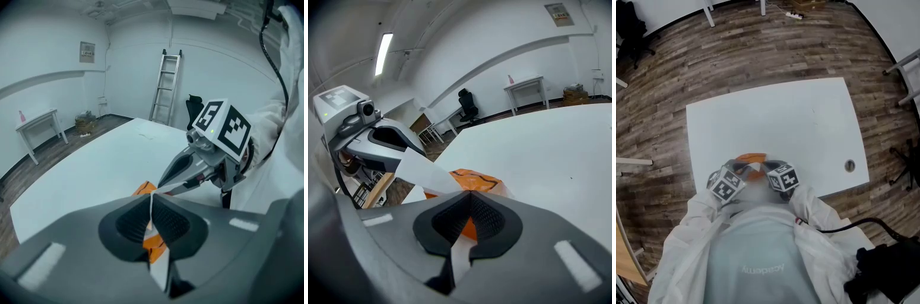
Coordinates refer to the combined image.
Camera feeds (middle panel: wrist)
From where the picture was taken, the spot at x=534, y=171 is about 0.12 meters away.
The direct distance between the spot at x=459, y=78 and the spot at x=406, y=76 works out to 2.29 meters.
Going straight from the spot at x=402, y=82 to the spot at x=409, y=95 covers 0.61 meters.
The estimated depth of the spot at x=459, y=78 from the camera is 1.89 meters.
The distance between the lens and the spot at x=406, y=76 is 2.49 meters.
